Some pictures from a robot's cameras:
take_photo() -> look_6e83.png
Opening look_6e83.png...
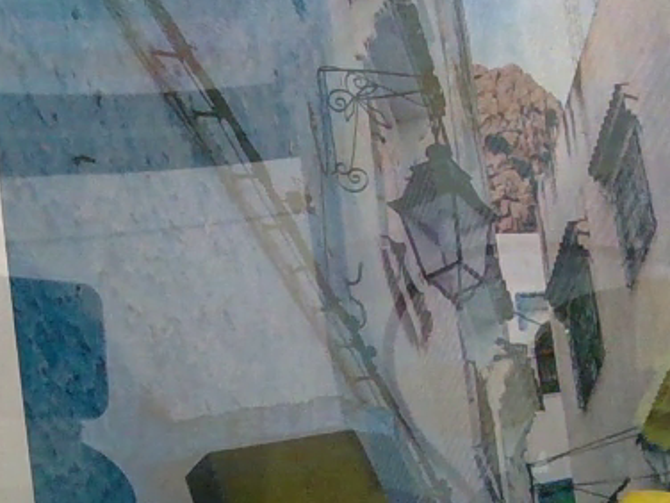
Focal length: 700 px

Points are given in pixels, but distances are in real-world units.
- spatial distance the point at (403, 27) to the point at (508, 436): 8 cm
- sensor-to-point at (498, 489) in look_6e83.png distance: 13 cm
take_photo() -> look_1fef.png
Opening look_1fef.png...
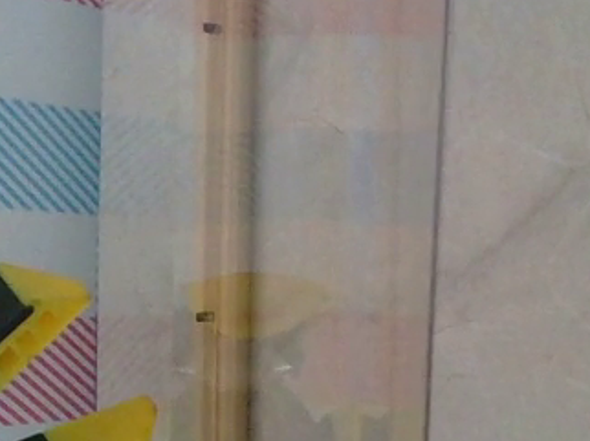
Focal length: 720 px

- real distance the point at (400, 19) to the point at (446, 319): 10 cm
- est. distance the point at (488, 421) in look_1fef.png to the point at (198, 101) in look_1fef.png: 20 cm
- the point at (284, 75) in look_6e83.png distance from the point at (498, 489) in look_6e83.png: 8 cm
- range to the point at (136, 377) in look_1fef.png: 49 cm
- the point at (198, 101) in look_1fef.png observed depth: 34 cm
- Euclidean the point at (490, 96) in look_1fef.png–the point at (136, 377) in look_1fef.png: 35 cm
